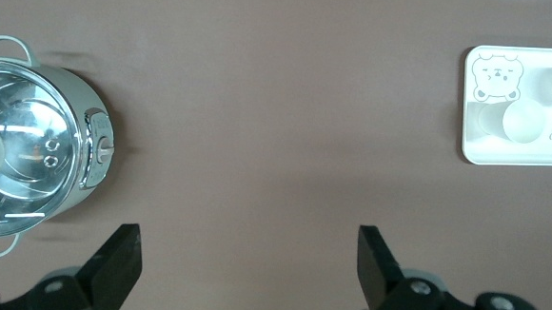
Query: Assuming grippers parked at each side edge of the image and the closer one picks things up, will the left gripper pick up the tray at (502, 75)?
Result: no
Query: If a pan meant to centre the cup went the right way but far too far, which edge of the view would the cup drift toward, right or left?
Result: left
